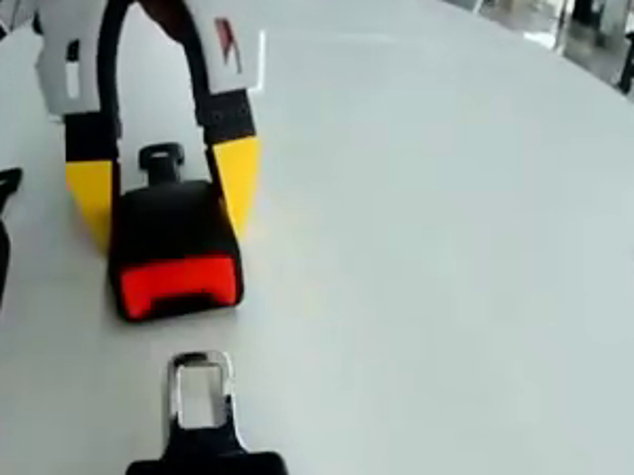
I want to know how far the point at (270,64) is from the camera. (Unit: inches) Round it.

18 in.

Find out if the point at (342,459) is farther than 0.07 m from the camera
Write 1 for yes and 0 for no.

1

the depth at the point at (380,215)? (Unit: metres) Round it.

0.25 m.

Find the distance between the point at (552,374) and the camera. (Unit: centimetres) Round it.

18 cm.

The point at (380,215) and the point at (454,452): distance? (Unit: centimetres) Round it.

14 cm.

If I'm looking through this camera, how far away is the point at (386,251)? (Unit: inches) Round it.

9 in.

